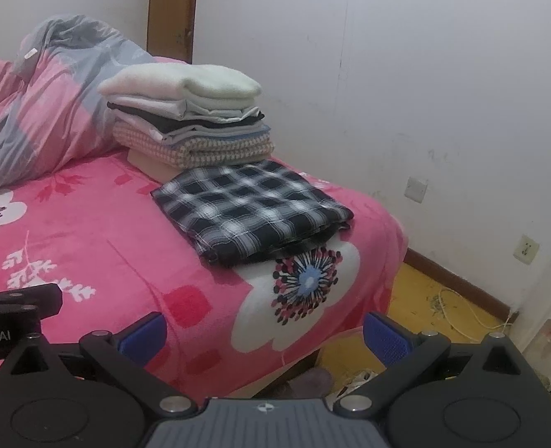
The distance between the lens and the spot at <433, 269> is 1.161 m.
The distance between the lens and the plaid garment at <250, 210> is 0.412 m.
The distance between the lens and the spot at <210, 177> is 0.531 m.
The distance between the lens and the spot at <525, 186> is 0.810 m.
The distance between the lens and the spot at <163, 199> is 0.471 m.
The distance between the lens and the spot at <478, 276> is 1.028 m.
